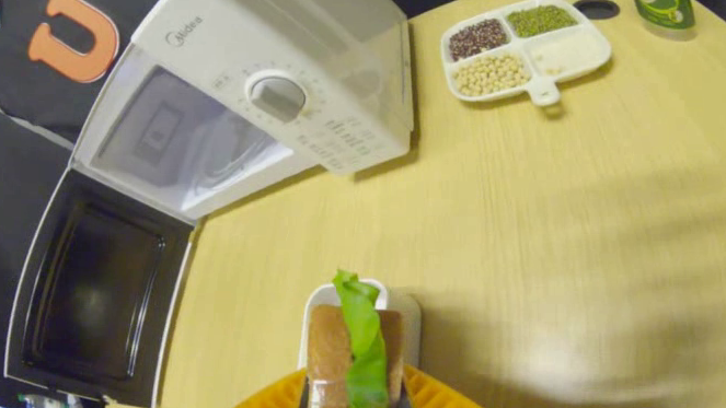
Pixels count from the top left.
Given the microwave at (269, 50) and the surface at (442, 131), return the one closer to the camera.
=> the microwave at (269, 50)
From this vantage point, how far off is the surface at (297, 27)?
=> 8.3 inches
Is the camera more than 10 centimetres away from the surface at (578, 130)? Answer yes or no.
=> yes
